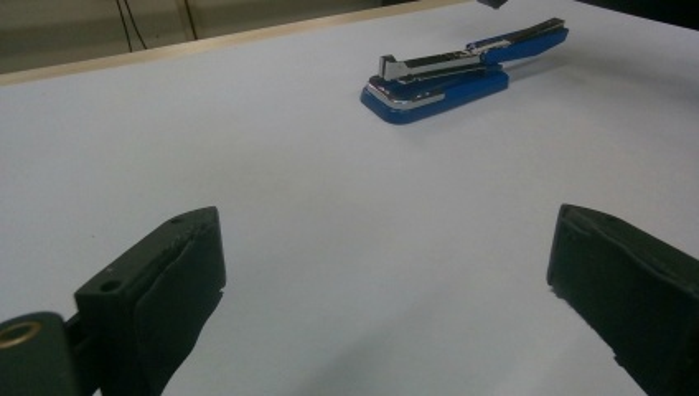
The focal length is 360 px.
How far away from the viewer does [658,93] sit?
0.33 m

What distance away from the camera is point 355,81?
328mm

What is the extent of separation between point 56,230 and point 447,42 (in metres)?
0.40

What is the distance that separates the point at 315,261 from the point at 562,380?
0.12m

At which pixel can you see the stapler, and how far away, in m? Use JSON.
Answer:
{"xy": [437, 78], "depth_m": 0.289}

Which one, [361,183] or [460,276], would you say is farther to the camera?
[361,183]

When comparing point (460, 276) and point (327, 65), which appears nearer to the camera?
point (460, 276)

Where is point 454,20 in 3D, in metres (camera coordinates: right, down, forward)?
(0.135, -0.230, 0.460)

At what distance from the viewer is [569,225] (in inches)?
3.28

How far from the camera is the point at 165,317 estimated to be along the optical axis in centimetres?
6.6

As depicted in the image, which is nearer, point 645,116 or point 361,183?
point 361,183

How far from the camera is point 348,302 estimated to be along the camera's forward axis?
0.545 feet

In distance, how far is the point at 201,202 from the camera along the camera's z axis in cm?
21.2

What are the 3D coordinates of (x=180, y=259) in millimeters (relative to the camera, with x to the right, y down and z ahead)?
(-33, 12, 70)

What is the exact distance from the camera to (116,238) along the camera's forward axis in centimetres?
19.1

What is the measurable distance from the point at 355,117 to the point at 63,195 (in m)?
0.20

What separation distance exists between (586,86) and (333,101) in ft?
0.78

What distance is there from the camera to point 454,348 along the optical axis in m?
0.15
